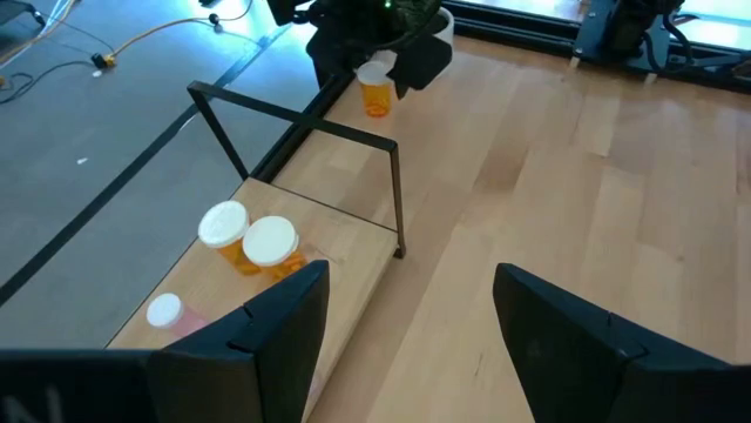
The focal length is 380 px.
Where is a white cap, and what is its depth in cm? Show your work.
Location: (272, 240)
Endpoints: (250, 260), (289, 221)
Apparent size = √((289 - 250)² + (260 - 221)²) = 55 px
Real size ≈ 4.6 cm
Depth = focal length × real size / apparent size = 380 × 4.6 / 55 = 31.8 cm
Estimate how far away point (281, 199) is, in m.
0.427
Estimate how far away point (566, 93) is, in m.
0.560
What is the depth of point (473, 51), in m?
0.633
